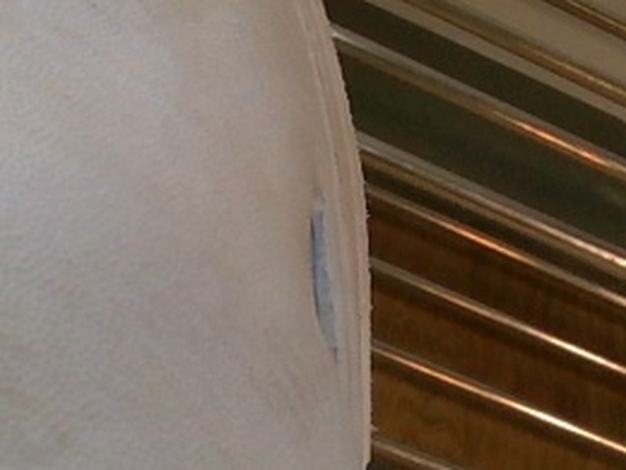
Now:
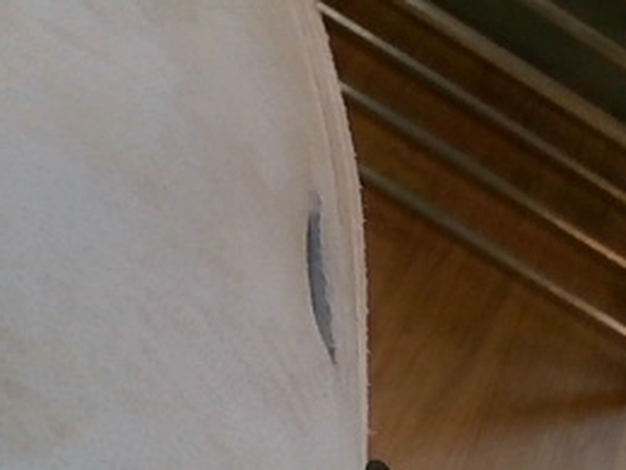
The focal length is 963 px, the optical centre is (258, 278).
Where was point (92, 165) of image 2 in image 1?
moved
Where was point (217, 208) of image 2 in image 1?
moved
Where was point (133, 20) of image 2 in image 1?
moved
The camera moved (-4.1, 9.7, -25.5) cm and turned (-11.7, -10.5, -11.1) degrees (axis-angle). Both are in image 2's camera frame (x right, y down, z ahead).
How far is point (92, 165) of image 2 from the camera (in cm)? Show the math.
Same point in image 1: it moved, so can't triangulate
Estimated depth ~ 6.6 cm
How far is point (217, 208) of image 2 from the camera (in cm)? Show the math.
Same point in image 1: it moved, so can't triangulate
Estimated depth ~ 7.3 cm
